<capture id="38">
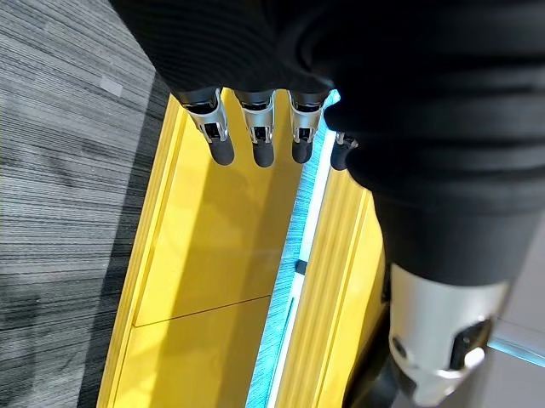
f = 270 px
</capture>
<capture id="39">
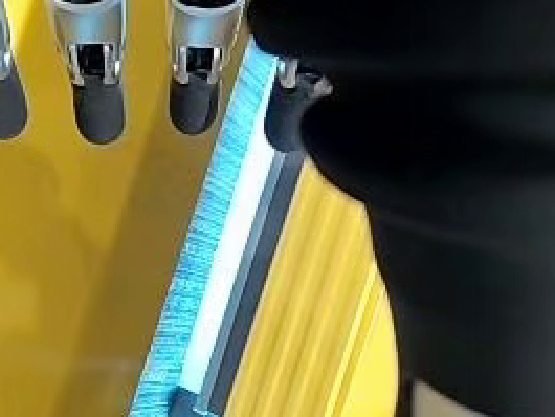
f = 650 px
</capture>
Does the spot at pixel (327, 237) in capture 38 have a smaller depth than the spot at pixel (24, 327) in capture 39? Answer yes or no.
yes

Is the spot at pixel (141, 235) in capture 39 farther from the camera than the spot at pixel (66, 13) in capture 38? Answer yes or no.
yes

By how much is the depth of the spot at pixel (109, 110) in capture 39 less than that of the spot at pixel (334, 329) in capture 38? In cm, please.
6.5 cm

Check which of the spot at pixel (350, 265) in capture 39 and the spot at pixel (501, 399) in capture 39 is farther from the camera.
the spot at pixel (350, 265) in capture 39

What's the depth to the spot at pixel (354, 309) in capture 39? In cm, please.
around 24.7 cm

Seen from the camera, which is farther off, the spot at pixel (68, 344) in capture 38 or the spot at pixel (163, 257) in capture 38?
the spot at pixel (68, 344) in capture 38

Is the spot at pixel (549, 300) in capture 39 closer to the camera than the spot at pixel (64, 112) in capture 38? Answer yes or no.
yes

